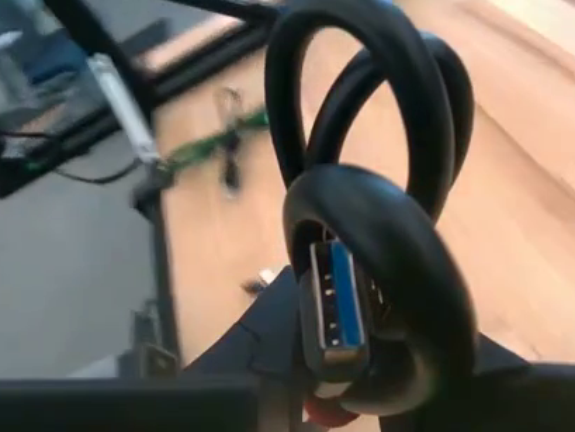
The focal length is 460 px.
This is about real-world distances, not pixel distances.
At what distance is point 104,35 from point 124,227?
144.0 cm

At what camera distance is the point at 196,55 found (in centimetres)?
67.4

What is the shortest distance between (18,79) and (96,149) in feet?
6.523

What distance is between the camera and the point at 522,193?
1.148 ft

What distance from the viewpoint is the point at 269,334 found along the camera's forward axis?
7.0 cm

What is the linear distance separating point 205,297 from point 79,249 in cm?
173.3

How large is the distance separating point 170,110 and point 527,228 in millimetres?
496

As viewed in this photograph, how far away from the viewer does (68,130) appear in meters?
0.696

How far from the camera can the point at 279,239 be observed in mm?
425

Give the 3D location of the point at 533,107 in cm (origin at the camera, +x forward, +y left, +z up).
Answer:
(39.1, -21.4, 9.4)

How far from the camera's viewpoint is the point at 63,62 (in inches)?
88.35

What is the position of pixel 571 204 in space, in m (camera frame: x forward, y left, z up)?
(0.328, -0.206, 0.008)

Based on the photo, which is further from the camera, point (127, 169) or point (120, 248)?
point (120, 248)

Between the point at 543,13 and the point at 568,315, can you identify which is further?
the point at 543,13

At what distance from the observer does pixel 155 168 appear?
1.875 ft

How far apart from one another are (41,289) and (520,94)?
199.0 centimetres

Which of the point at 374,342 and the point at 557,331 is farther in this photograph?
the point at 557,331

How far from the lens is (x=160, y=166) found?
0.564 meters

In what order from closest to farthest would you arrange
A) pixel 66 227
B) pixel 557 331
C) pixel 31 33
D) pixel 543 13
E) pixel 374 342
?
1. pixel 374 342
2. pixel 557 331
3. pixel 543 13
4. pixel 66 227
5. pixel 31 33

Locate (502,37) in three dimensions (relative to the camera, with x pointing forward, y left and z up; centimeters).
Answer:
(45.7, -21.9, 18.2)

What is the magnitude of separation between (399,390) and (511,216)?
1.024ft

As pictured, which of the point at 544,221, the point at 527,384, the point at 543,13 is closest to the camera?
the point at 527,384

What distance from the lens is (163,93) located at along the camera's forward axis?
0.656 meters
